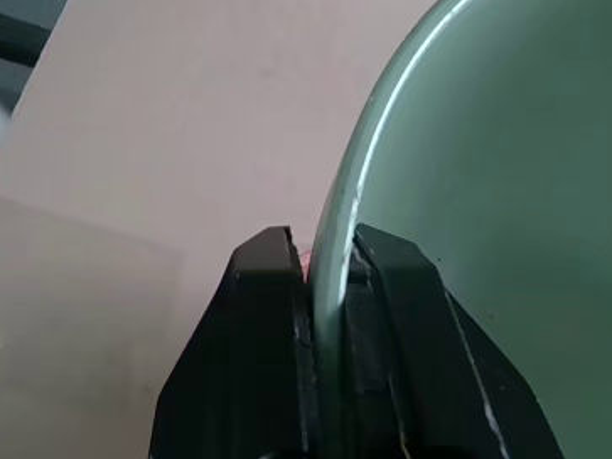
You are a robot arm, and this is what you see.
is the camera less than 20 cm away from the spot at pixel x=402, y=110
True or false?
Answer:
True
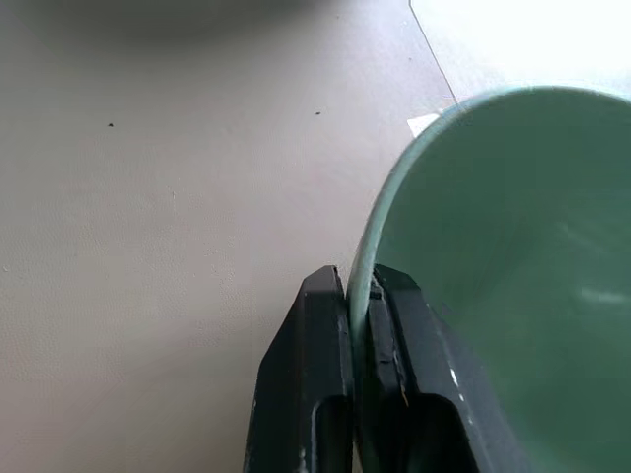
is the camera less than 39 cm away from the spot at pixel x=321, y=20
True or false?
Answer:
True
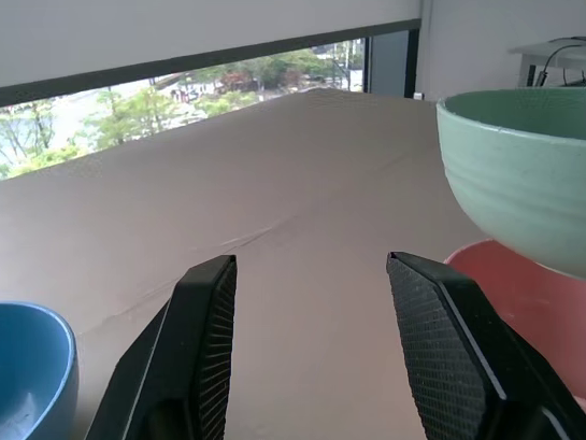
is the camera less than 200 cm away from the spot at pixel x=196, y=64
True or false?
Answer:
True
